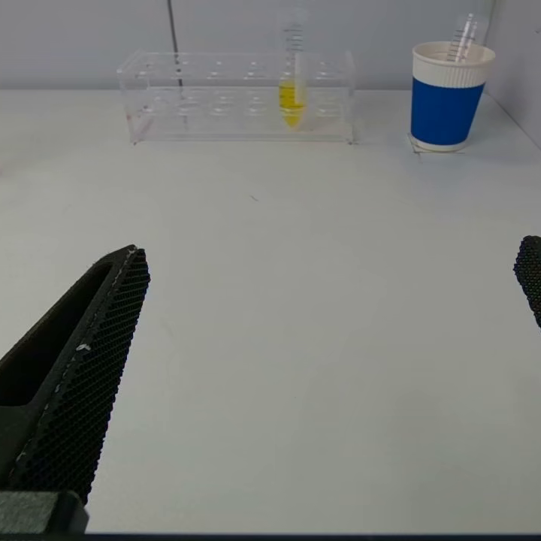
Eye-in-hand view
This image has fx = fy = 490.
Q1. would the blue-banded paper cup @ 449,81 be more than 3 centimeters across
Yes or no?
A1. Yes

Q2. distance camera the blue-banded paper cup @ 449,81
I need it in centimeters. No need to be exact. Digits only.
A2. 45

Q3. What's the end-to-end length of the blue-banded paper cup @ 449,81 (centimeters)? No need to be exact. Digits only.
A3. 9

